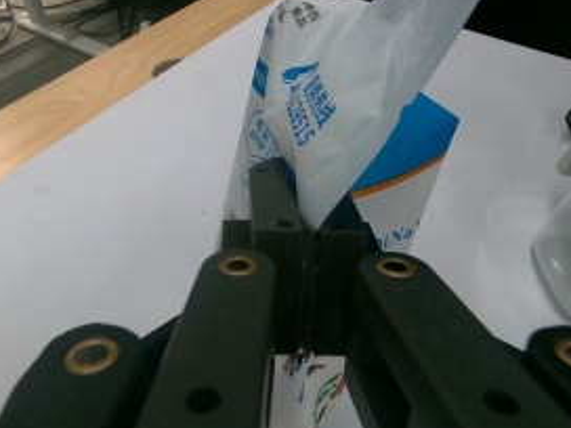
[request] How far does the camera sit from the pouch at (351, 114), in mm? Roughly is fine.
[reply] About 98 mm
[request] Which of the surface at (11, 242) and the surface at (397, 370) is at the front, depth-wise?
[reply] The surface at (397, 370)
[request] Depth of the surface at (150, 112) from the viewer, in mm? Roughly is fine.
[reply] About 356 mm
[request] Give me the depth of the surface at (374, 288). Report lengths in mm. Roughly is fine.
[reply] About 74 mm
[request] Work out how far the surface at (85, 28) is from the camera's viewpoint. Report lengths in mm. Roughly is fine.
[reply] About 1733 mm
[request] What's the length of the vector from the pouch at (351, 114) to the surface at (85, 28), in mm? Roughly is fine.
[reply] About 1955 mm
[request] If I'm looking through this camera, how far away is the surface at (412, 84), in mm? Roughly is fine.
[reply] About 93 mm
[request] What's the depth of the surface at (40, 11) in this frame, in mm? Roughly is fine.
[reply] About 1632 mm
